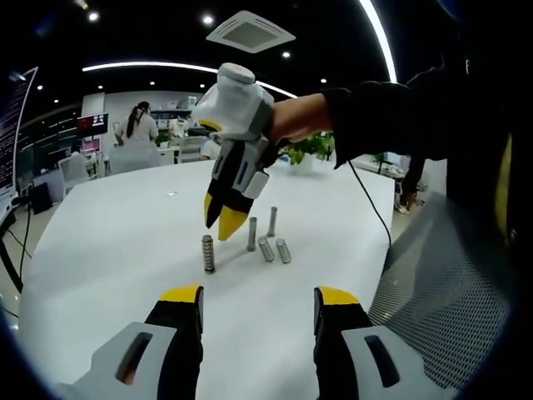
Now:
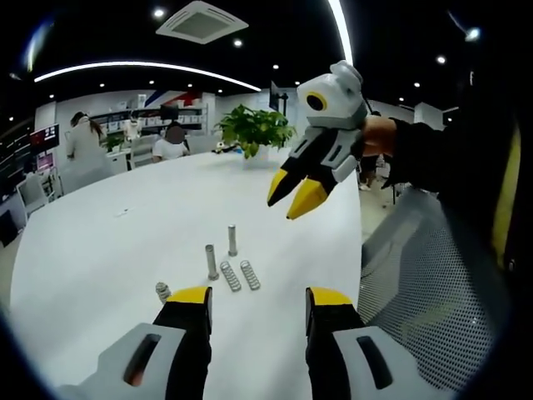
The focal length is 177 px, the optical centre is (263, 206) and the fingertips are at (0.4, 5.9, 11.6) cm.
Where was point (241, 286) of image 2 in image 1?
[275, 258]
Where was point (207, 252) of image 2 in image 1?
[251, 222]
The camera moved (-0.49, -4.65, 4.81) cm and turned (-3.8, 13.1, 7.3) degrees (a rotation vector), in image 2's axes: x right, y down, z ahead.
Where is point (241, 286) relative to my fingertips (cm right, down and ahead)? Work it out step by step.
Match in image 1: (275, 258)
Lens distortion: too large to triangulate
Depth by eye ≈ 23.6 cm
Right of the camera ≈ -3.1 cm
Down from the camera ≈ 11.4 cm
From the fingertips = (right, down, depth) - fingertips = (-3.1, 11.4, 23.6) - (0.4, 5.9, 11.6) = (-3.5, 5.5, 12.0) cm
If I closed now, would that point be between the fingertips? no
